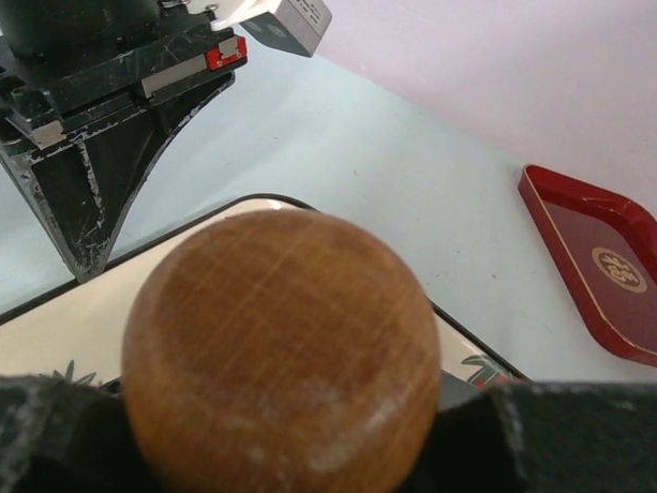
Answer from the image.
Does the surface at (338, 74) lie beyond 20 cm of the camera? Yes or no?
Yes
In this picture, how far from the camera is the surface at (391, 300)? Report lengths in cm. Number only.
6.5
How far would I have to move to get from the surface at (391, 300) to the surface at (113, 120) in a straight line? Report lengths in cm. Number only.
14.9
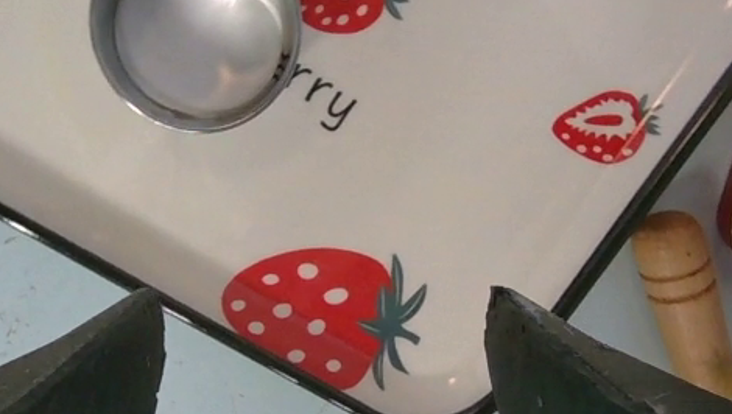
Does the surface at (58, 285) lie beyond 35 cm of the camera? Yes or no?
No
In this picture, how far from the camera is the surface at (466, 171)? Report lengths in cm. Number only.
28.3
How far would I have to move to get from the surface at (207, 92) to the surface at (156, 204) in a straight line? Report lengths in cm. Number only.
5.0
